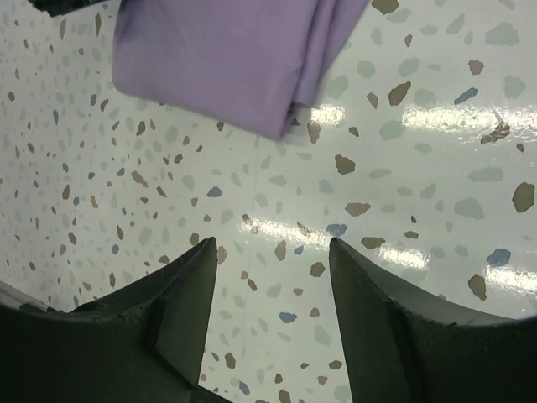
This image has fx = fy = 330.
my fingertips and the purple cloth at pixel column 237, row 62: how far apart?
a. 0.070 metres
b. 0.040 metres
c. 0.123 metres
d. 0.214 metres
d.
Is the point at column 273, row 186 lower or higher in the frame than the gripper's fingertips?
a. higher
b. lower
a.
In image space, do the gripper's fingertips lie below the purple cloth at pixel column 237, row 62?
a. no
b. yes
b.
